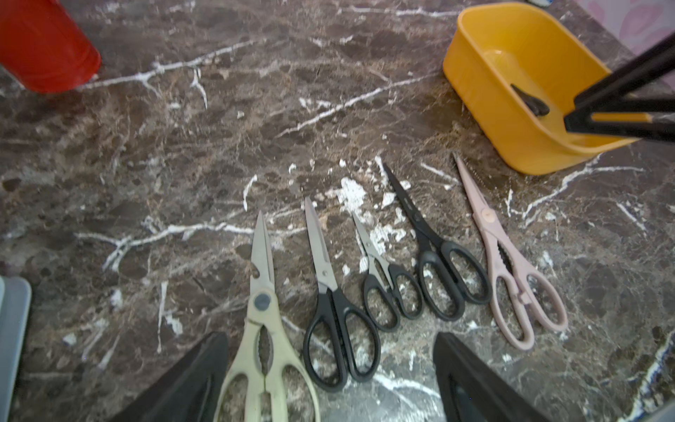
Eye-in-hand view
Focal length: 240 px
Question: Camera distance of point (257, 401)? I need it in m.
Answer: 0.18 metres

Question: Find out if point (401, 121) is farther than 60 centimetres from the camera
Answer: nope

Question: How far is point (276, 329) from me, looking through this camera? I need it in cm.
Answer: 20 centimetres

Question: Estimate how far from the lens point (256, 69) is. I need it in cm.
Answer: 34 centimetres

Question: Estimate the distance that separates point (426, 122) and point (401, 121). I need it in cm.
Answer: 4 centimetres

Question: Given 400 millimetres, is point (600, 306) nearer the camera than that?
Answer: yep

